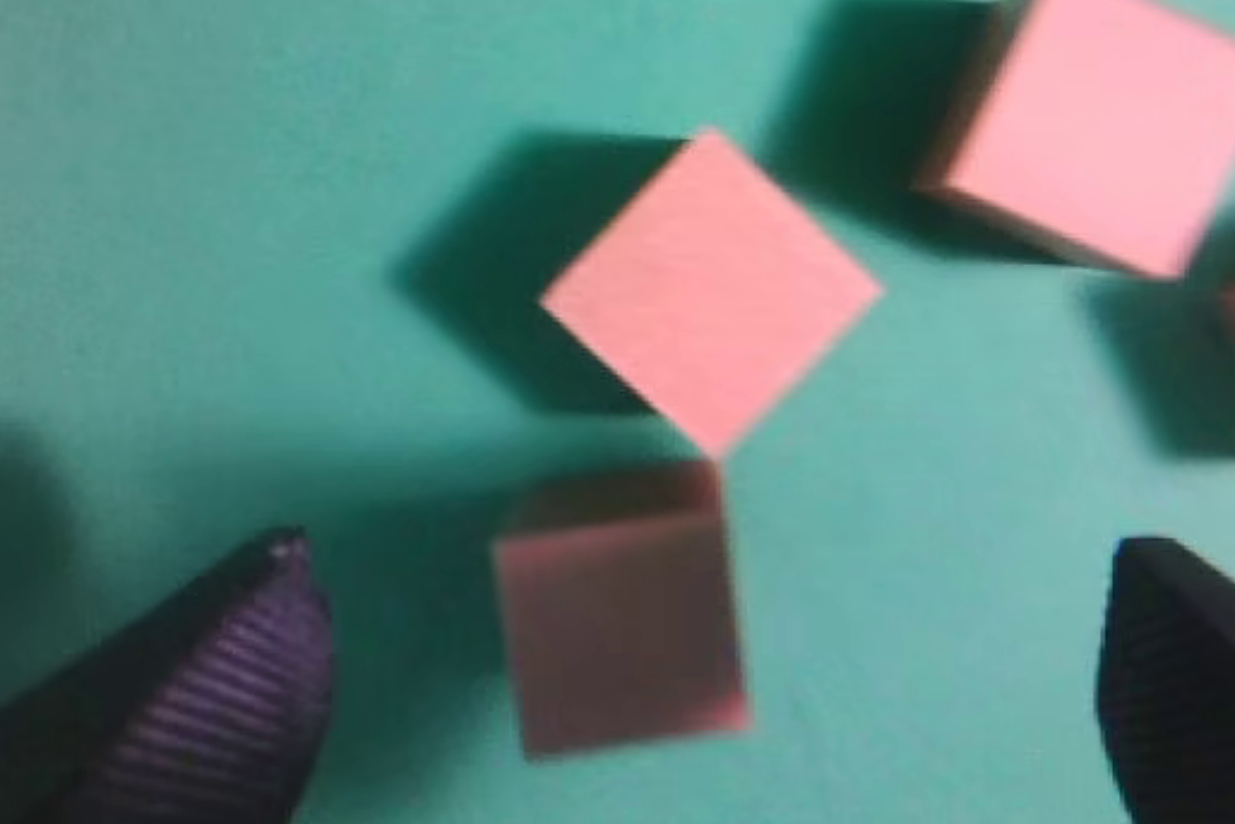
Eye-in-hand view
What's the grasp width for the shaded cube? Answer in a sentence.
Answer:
It's about 1.1 in across.
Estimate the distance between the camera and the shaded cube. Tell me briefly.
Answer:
Somewhere near 5.8 in.
